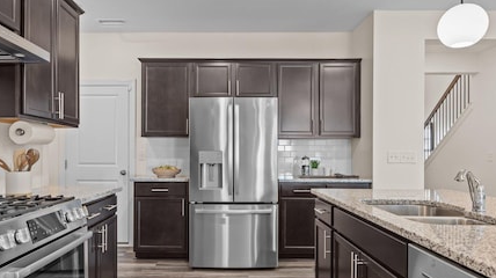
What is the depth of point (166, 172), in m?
4.852
